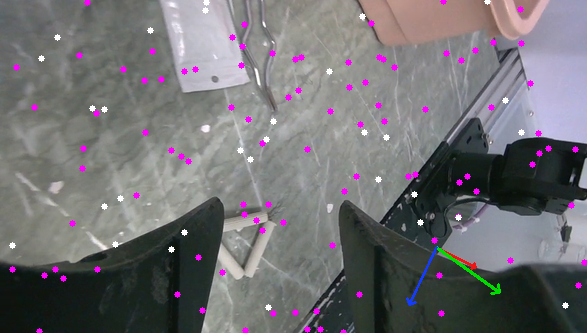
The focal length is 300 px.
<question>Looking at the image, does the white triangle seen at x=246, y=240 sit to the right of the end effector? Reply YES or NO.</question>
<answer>NO</answer>
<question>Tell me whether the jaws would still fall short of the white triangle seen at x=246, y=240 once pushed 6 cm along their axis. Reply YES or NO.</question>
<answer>NO</answer>
